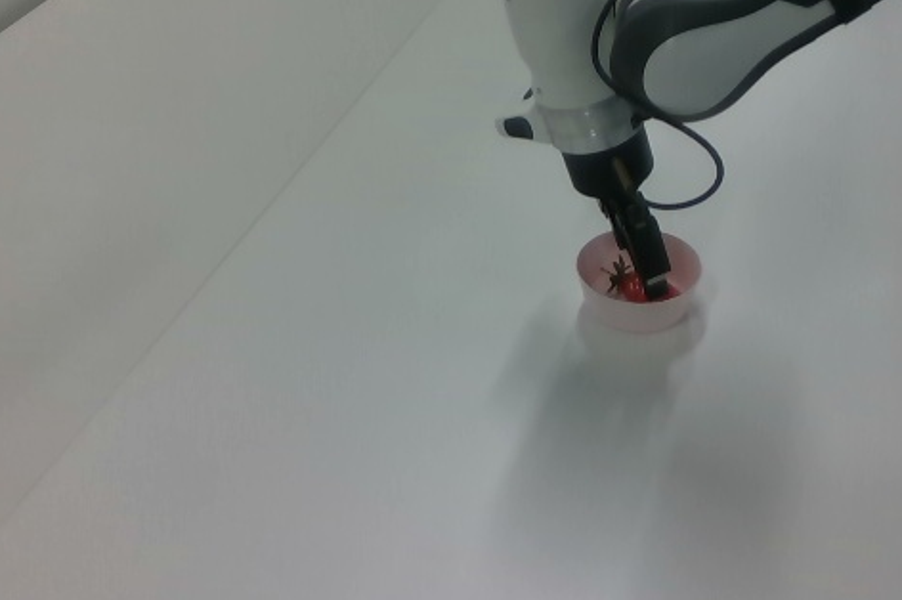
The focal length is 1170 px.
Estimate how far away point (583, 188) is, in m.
1.00
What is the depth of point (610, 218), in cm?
102.7
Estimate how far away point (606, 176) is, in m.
0.98
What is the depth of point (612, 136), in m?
0.95
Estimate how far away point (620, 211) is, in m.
1.00
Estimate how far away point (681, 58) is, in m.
0.80
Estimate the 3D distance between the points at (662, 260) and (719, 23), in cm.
26.4
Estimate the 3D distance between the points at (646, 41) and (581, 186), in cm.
21.5
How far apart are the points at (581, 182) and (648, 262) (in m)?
0.10
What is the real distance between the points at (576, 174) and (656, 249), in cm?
9.3
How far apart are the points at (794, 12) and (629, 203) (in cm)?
25.5
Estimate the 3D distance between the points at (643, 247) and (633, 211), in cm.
3.3
